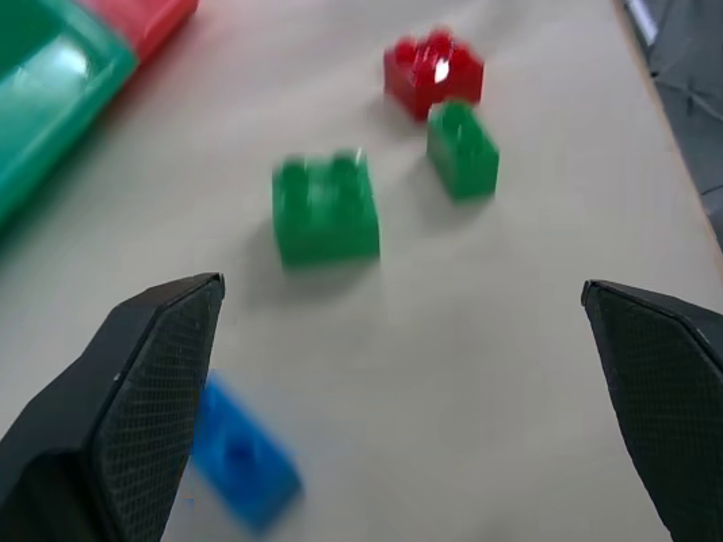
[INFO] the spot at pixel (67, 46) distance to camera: 205 millimeters
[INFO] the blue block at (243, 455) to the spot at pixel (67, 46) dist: 180 millimeters
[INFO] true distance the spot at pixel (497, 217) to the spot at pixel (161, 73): 187 millimeters
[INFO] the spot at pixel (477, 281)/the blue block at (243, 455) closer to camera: the blue block at (243, 455)
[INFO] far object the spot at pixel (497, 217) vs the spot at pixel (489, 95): the spot at pixel (489, 95)
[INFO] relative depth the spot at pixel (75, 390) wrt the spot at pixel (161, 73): -203 millimeters
